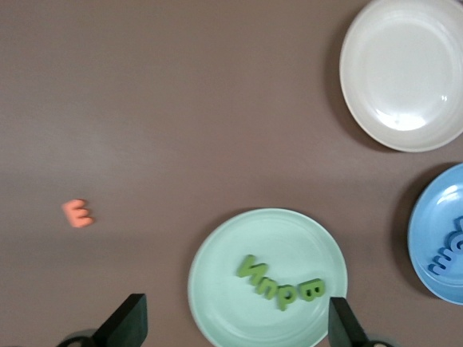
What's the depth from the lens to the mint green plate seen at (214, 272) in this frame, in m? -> Approximately 0.392 metres.
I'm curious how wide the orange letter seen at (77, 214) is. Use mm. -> Close to 27 millimetres.
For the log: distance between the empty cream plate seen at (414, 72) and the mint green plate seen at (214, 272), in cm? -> Roughly 37.0 centimetres in a straight line.
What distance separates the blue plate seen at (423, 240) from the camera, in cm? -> Estimated at 42.1 centimetres.
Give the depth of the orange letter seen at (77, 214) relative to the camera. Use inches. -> Estimated at 14.5 inches.
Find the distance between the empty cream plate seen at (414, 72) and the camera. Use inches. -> It's about 16.0 inches away.
